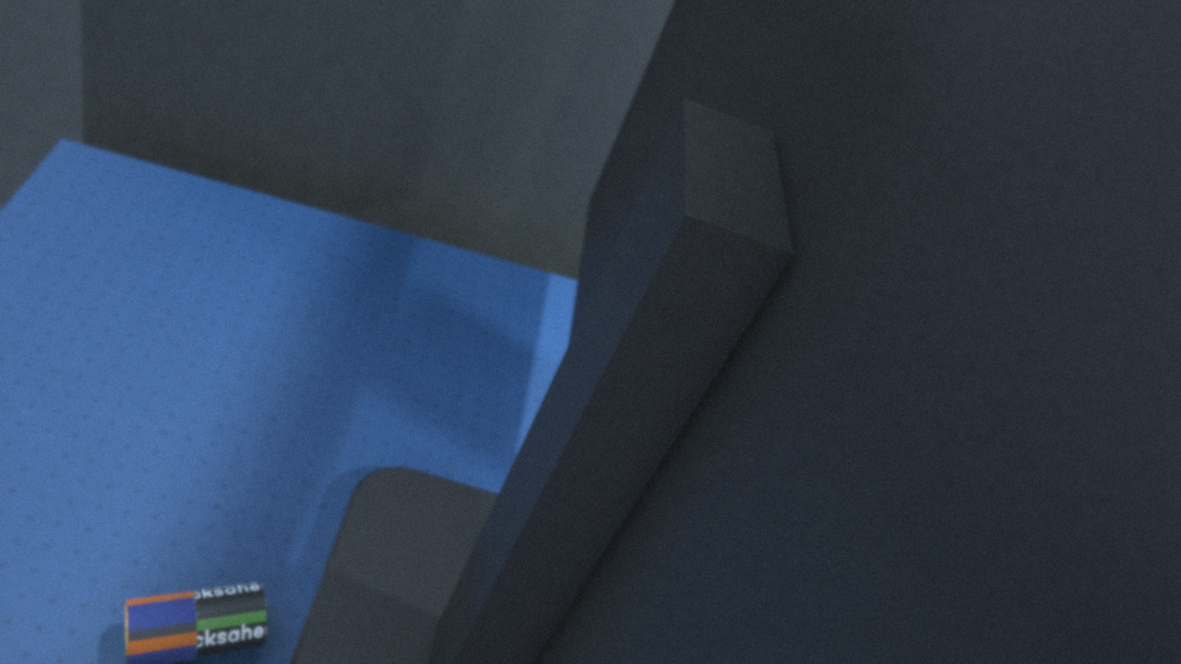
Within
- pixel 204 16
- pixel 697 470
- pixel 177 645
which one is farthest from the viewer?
pixel 204 16

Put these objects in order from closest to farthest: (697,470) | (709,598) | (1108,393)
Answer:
(1108,393)
(709,598)
(697,470)

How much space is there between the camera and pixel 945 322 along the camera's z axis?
12.8 cm

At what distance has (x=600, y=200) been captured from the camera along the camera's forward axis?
0.525 meters

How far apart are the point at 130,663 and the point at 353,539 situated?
10.3 centimetres

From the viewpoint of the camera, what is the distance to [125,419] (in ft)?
1.405

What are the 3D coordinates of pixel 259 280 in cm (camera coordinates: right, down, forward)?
(-19.4, -3.0, 52.5)

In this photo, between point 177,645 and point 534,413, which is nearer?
point 177,645

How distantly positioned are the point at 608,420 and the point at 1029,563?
13.7cm

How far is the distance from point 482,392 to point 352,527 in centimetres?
12.8

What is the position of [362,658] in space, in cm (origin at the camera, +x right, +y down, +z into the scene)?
(-9.6, 13.7, 37.5)

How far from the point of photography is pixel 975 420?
114 millimetres

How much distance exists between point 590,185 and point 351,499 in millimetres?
311

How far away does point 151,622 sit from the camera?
34.0 cm

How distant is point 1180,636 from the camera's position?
7.7 cm

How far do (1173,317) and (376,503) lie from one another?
1.273ft

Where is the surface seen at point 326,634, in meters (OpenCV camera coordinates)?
(-0.111, 0.127, 0.376)

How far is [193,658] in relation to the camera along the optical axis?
1.151ft

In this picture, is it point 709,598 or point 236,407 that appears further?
point 236,407

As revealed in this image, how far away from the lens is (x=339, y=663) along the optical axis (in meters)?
0.370

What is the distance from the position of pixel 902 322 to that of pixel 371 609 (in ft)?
1.035

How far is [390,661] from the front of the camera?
37.8 centimetres
